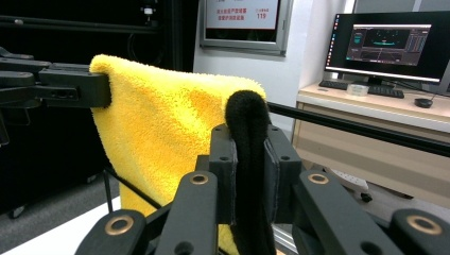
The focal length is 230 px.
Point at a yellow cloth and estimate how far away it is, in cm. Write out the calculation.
Pixel: (161, 116)
Endpoints: (157, 201), (179, 72)
Span in the image = sqrt((179 - 157)**2 + (201 - 72)**2) = 131 px
Real span ~ 9.2 cm
Distance = focal length * real span / span in the image = 230 * 9.2 / 131 = 16.2 cm
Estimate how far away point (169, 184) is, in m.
0.158
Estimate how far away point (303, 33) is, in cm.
118.8
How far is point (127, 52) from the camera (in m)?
1.360
